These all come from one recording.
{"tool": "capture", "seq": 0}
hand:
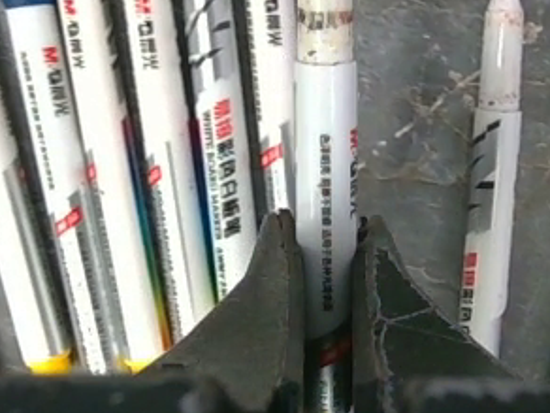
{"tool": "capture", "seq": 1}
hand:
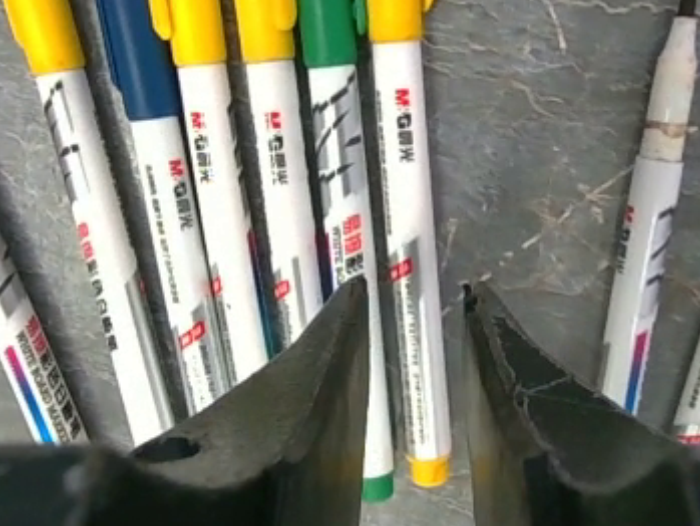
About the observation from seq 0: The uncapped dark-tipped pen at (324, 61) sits 109 mm from the camera.
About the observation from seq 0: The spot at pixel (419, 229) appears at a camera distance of 168 mm.
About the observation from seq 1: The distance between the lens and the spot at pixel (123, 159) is 177 mm.
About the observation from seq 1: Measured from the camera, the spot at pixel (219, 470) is 69 mm away.
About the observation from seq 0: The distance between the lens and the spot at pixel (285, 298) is 101 mm.
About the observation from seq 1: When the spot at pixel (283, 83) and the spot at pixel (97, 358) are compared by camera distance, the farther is the spot at pixel (97, 358).
